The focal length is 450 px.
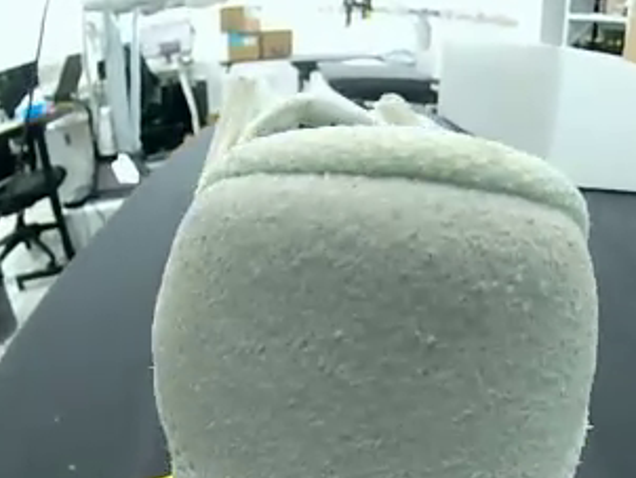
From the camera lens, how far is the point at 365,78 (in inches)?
59.28

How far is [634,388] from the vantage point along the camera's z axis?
0.153 meters

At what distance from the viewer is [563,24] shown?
3959 mm

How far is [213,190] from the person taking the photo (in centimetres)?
6.1

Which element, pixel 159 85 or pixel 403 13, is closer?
pixel 403 13

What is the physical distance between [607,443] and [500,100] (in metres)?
0.432

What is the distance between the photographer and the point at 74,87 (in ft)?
6.137

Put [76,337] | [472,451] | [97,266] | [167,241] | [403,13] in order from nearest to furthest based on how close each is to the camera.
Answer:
1. [472,451]
2. [76,337]
3. [97,266]
4. [167,241]
5. [403,13]

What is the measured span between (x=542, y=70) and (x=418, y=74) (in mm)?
1340

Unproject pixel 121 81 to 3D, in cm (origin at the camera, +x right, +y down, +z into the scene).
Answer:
(-93.8, -78.3, 190.1)

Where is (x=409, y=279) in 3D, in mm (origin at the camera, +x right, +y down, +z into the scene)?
(11, 5, 52)

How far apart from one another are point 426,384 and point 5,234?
2.829 metres

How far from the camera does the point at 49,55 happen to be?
379.0cm

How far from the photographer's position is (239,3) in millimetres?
3756

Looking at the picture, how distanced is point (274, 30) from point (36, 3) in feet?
8.398

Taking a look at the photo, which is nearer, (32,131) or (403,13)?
(32,131)

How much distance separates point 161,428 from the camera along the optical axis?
0.153 m

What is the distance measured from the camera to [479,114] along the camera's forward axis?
0.540 metres

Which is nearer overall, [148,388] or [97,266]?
[148,388]

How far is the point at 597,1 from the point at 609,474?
5497mm

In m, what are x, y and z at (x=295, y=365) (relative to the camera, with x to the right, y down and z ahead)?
(-0.003, 0.016, 0.054)

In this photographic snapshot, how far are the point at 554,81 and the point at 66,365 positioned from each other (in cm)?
43.0

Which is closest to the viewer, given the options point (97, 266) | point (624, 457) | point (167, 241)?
point (624, 457)
